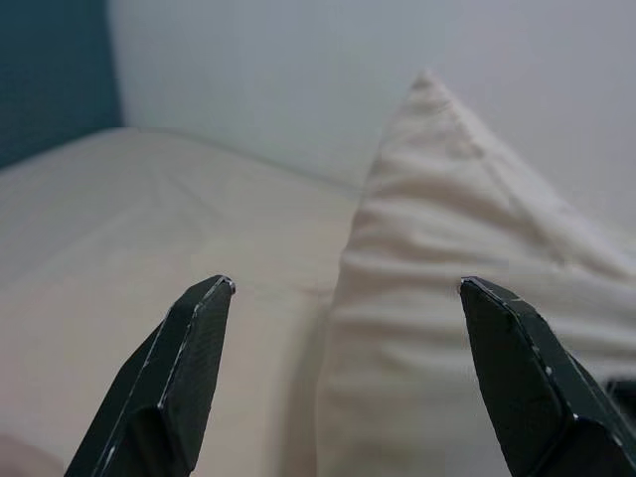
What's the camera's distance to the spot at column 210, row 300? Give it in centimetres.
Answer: 9 centimetres
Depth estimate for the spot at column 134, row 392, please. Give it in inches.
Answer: 3 inches
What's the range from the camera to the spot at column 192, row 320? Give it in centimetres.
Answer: 8 centimetres
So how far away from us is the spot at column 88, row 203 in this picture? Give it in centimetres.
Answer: 84 centimetres
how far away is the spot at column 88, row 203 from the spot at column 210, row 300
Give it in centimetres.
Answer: 88 centimetres
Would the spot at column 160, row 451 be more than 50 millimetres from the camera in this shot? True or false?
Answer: true
